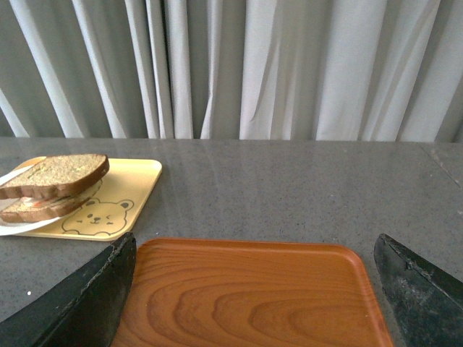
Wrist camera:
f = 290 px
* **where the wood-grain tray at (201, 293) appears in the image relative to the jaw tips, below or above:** Below
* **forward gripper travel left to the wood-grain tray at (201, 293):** 156 millimeters
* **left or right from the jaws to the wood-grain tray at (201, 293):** Left
